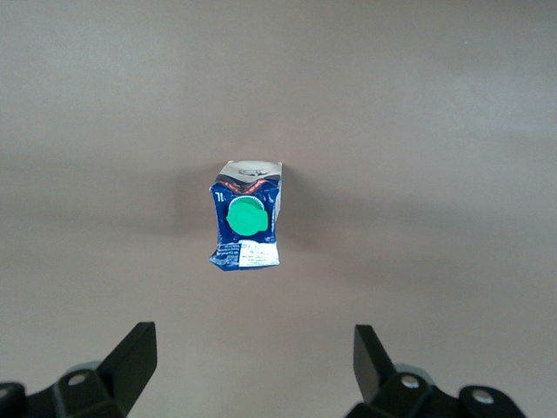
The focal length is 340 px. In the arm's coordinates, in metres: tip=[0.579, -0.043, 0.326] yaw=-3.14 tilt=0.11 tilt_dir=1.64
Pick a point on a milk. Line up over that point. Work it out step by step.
Milk: pixel (245, 225)
Going straight down, the gripper lands at: (266, 235)
Gap right in the picture ≈ -0.019 m
Gap up in the picture ≈ 0.012 m
Picture right, in the arm's axes = (cos(yaw), sin(yaw)) = (cos(-3.14), sin(-3.14)) = (-1.000, -0.002)
Picture up, in the arm's axes = (-sin(yaw), cos(yaw)) = (0.002, -1.000)
Move = gap right × picture right + gap up × picture up = -0.019 × (-1.000, -0.002) + 0.012 × (0.002, -1.000) = (0.019, -0.012) m
New position = tip + move = (0.579, -0.043) + (0.019, -0.012) = (0.598, -0.055) m
Distance to move = √(0.019² + (-0.012)²) = 0.022 m
Lined up before moving (within 0.02 m)? 0.022 ≥ 0.02, so no
